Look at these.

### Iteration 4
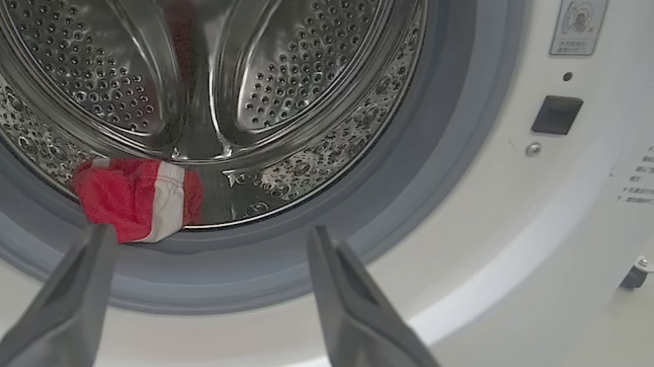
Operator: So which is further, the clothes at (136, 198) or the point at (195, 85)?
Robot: point at (195, 85)
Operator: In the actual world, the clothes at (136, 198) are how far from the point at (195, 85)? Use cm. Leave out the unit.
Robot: 24.6
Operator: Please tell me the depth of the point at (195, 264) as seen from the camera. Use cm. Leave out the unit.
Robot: 31.3
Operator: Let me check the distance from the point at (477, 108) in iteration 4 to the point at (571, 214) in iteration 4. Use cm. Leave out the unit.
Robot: 9.4

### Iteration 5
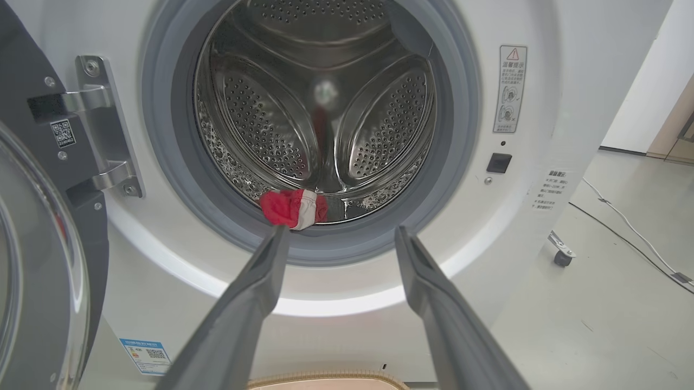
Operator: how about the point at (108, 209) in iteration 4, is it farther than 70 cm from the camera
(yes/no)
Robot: no
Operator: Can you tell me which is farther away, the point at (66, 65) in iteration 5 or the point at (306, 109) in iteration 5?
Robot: point at (306, 109) in iteration 5
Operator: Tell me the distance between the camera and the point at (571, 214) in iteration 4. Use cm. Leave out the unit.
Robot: 31.0
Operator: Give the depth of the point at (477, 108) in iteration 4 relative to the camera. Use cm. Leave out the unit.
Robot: 26.7
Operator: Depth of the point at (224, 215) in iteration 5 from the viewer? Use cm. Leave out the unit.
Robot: 30.2
